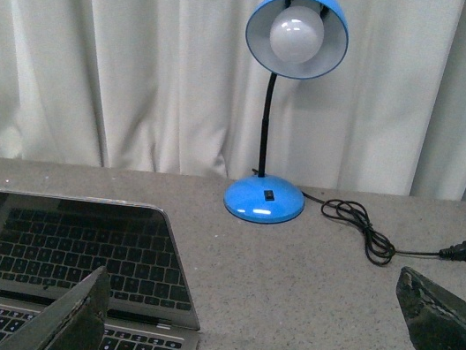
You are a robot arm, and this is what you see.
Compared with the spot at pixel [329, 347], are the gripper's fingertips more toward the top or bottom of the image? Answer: top
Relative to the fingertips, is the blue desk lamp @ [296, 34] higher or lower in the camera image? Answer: higher
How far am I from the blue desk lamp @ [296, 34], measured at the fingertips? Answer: 357mm
